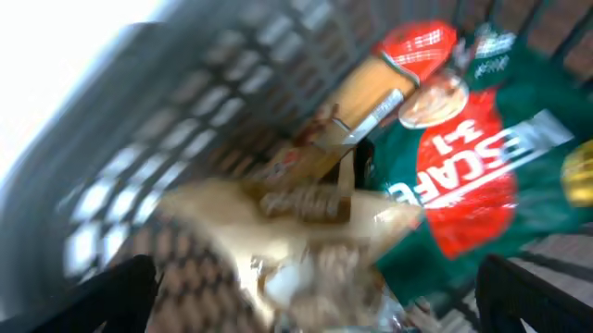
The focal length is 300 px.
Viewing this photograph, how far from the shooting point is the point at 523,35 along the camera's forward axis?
10.51 inches

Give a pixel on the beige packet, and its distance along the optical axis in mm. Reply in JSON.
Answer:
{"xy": [296, 222], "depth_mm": 219}

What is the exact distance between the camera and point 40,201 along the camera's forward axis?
0.20 m

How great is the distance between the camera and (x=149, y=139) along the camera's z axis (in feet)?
0.78

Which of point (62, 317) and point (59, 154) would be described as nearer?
point (62, 317)

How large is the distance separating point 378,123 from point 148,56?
0.631 feet

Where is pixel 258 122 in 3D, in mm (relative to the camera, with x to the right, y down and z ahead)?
(-40, -44, 296)

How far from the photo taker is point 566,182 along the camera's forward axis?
0.22m

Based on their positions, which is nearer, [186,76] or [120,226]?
[186,76]

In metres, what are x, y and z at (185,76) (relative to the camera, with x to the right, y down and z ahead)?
(-0.084, -0.068, 0.223)

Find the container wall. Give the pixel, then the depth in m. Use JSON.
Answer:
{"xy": [185, 120], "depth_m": 0.247}

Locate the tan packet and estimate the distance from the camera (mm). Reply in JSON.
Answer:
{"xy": [372, 102], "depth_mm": 286}

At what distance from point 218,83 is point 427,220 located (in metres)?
0.20

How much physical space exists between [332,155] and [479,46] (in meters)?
0.17

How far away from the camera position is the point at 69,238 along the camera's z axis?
217mm

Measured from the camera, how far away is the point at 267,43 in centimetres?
24.4

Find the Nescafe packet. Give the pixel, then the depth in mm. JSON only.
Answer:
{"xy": [473, 176], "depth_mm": 230}

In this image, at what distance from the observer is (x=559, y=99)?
230 millimetres

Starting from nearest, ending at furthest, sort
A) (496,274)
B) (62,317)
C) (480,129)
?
(62,317), (496,274), (480,129)

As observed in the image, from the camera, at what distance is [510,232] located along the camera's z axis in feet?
0.73

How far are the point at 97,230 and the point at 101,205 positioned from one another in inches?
0.76
